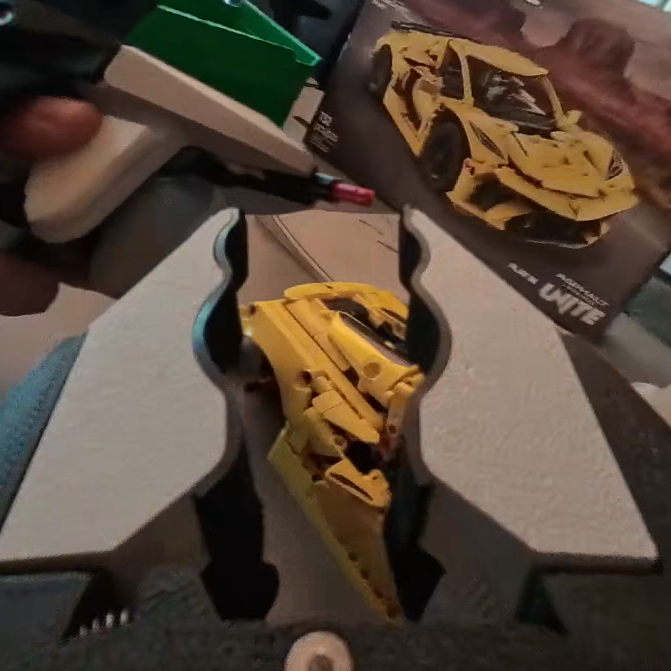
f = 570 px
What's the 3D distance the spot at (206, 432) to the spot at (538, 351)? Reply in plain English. Close to 5.2 centimetres.
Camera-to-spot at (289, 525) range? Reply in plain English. Approximately 25.0 centimetres.
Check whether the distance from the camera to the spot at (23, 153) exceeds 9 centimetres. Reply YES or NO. YES.
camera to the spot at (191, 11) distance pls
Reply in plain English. Looks like 66.5 centimetres.
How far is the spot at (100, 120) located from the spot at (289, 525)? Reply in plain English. I get 17.4 centimetres.
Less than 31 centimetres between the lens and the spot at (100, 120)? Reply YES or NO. YES.
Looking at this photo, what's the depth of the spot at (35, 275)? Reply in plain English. 19.0 centimetres or so.
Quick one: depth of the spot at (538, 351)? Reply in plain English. It's roughly 9.1 centimetres from the lens.
